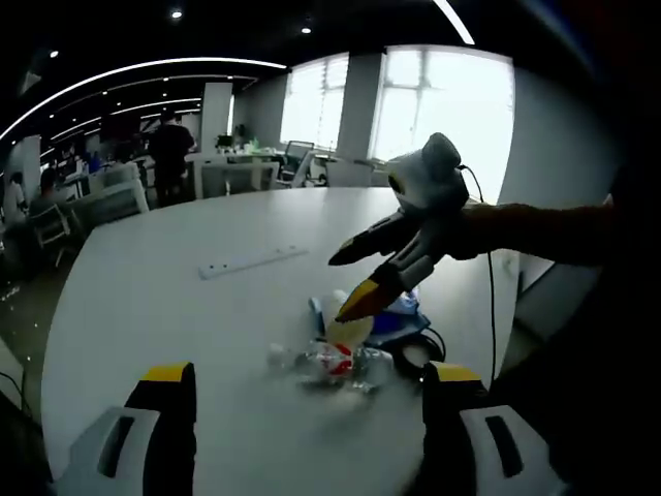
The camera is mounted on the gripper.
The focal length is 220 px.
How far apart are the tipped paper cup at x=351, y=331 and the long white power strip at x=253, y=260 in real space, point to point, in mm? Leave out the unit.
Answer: 296
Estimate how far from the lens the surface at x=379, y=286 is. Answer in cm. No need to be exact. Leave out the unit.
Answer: 18
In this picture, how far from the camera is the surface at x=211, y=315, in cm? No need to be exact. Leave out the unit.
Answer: 35
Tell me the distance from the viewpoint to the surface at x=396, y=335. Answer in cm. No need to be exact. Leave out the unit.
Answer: 34
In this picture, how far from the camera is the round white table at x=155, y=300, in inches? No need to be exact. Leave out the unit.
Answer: 14
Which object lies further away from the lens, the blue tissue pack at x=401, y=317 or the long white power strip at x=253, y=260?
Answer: long white power strip
